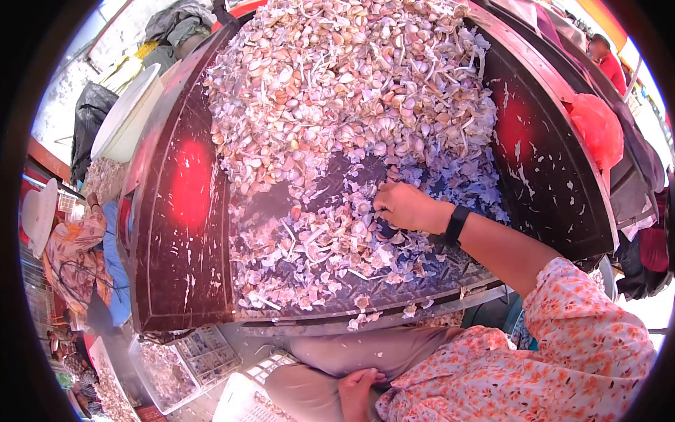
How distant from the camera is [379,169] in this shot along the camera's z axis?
0.44 metres

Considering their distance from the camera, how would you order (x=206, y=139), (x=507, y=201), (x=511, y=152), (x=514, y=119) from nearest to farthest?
(x=514, y=119)
(x=511, y=152)
(x=507, y=201)
(x=206, y=139)

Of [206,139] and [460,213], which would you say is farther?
[206,139]

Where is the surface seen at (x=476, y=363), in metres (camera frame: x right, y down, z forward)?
(0.202, 0.224, 0.213)

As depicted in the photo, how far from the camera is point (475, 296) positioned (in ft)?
1.07

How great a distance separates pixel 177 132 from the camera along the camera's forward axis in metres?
0.32

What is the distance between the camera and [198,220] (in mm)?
354

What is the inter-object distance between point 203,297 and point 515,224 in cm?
60.7

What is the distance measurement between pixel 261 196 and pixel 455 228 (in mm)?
393

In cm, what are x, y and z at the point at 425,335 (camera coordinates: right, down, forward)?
(17.8, 25.4, 36.9)

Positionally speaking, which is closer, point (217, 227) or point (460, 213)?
point (460, 213)

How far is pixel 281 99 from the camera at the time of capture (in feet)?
1.35

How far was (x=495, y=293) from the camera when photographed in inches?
12.43

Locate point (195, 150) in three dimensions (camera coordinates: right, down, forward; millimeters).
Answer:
(-294, -127, 367)

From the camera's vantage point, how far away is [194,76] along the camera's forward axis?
35.7cm

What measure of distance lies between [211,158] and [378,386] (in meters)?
0.61

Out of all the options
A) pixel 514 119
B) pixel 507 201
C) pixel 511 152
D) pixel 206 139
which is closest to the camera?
pixel 514 119

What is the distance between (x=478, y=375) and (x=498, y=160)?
15.55 inches

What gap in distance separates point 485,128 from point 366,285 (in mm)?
371

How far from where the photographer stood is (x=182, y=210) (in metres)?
0.32

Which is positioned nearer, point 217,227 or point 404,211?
point 404,211

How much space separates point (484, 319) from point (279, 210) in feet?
2.16

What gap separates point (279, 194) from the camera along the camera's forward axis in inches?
18.28
